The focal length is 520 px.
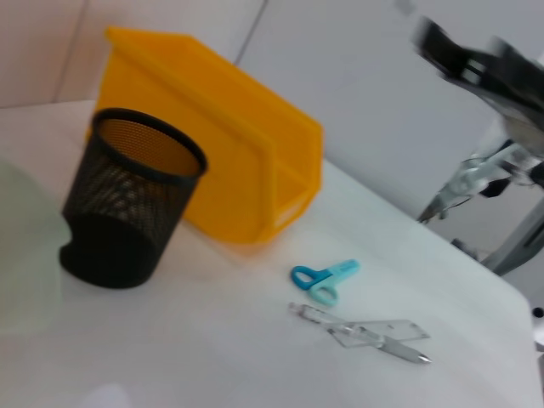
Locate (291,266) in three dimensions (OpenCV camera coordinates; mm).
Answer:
(25, 61, 520)

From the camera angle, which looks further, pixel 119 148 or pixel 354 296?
pixel 354 296

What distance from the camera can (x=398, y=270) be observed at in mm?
638

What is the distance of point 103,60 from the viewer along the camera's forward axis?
0.573m

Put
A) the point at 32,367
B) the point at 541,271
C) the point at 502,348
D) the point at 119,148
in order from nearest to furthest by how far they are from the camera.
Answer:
the point at 32,367 < the point at 119,148 < the point at 502,348 < the point at 541,271

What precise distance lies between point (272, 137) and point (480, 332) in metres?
0.333

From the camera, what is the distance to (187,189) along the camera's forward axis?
1.147 feet

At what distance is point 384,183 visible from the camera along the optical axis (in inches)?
34.00

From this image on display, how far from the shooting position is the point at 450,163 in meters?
0.819

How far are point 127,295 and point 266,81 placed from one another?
0.601 m

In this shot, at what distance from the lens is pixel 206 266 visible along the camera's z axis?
1.471ft

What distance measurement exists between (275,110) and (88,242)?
0.875 ft

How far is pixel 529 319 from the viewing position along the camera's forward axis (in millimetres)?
720

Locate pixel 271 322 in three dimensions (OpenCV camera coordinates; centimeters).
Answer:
(0.4, 9.7, 43.0)

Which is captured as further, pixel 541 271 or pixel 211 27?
pixel 541 271

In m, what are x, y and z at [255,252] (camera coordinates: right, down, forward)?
(-0.011, 0.045, 0.508)

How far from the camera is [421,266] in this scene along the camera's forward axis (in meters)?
0.683

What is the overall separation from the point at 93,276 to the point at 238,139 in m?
0.160

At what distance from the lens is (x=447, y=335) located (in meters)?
0.564

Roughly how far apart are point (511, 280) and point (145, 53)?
1976mm

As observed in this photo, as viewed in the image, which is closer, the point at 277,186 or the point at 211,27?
the point at 277,186

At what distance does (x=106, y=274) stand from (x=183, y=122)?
0.513 feet

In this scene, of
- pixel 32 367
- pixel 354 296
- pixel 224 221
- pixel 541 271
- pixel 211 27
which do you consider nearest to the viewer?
pixel 32 367
